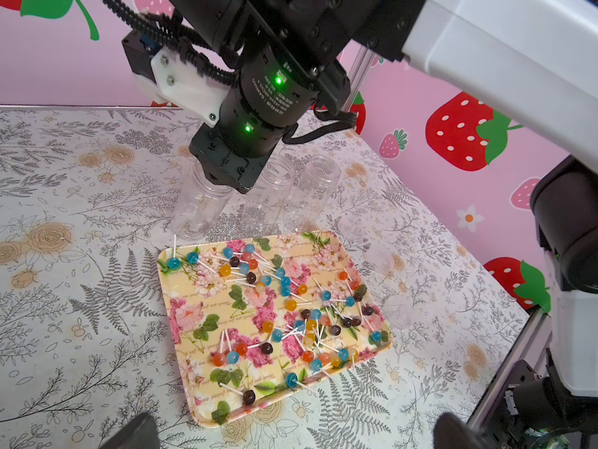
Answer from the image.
width of the tray at column 194, row 376 (cm)	29
depth of the tray at column 194, row 376 (cm)	31
